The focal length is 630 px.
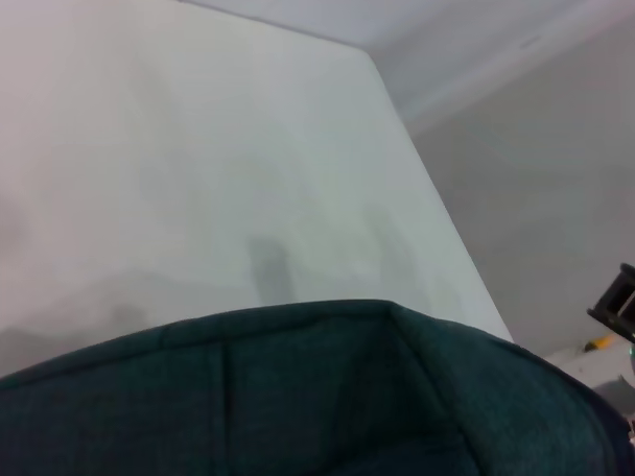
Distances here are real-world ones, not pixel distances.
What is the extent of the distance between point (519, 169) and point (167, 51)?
115.9 cm

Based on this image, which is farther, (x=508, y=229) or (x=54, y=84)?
(x=508, y=229)

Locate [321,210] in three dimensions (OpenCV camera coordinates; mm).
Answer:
(3, -25, 562)

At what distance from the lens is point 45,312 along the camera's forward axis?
309 mm

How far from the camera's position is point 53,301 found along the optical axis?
1.034 feet

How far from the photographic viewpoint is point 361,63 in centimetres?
78.4

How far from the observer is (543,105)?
1424mm

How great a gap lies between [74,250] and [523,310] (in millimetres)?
1392

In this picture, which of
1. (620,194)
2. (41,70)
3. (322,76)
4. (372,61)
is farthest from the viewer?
(620,194)

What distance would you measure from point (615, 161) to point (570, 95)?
173mm

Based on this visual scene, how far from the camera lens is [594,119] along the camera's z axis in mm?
1393

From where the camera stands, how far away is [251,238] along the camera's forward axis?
46.4 centimetres

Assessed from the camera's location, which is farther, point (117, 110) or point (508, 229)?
point (508, 229)

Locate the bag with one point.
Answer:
(300, 398)

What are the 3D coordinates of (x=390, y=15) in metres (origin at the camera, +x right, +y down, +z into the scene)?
(0.083, -0.256, 0.735)

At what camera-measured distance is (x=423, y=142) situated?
1.534m

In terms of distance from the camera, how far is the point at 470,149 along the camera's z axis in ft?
4.931

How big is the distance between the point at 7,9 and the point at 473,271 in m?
0.591
